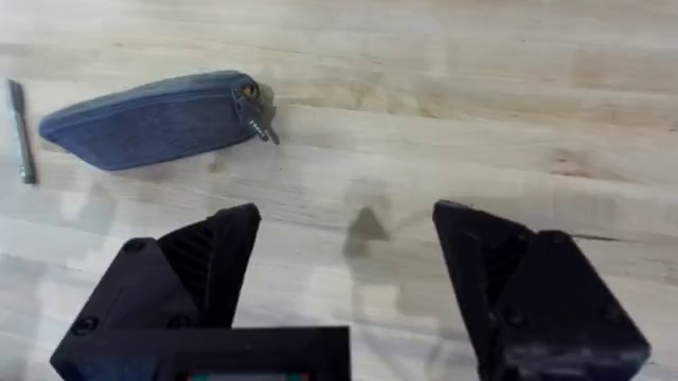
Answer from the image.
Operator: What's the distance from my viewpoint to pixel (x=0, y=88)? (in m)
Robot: 0.515
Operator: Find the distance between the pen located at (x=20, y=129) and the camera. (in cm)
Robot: 49.8
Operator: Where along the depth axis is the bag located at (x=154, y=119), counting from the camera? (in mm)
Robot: 387
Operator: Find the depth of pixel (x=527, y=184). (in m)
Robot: 0.392
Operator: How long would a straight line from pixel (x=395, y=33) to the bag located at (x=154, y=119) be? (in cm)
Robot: 27.1
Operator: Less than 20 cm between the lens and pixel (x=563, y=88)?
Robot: No.
